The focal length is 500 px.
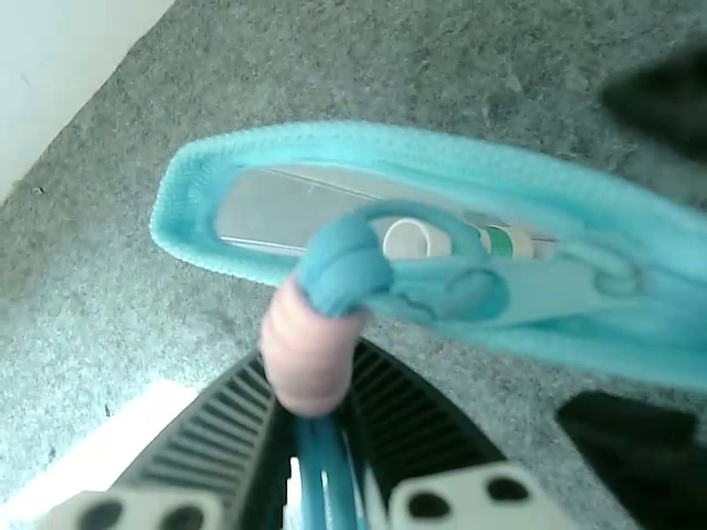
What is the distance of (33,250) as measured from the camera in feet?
1.376

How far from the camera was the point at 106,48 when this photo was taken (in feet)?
1.274

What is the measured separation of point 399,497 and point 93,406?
0.386 meters

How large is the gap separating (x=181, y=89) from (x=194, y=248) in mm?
275

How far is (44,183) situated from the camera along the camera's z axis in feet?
1.369

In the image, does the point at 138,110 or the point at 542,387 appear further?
the point at 138,110

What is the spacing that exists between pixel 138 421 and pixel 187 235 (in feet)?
0.958

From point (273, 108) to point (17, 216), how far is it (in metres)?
0.260

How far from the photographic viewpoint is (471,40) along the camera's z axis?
0.945 ft

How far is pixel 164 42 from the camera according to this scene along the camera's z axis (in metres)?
0.370

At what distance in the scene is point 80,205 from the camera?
1.317ft

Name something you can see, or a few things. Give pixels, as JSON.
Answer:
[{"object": "teal pouch", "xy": [463, 148]}, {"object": "white-and-green pen", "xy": [442, 237]}]

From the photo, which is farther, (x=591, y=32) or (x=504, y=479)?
(x=591, y=32)

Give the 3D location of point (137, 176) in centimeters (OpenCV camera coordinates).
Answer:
(-16.4, -7.0, 38.0)

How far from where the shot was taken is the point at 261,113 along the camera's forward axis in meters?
0.341

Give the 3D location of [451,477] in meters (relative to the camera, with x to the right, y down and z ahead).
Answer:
(0.015, 0.032, 0.077)

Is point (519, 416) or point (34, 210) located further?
point (34, 210)

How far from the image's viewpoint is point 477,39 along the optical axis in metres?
0.286
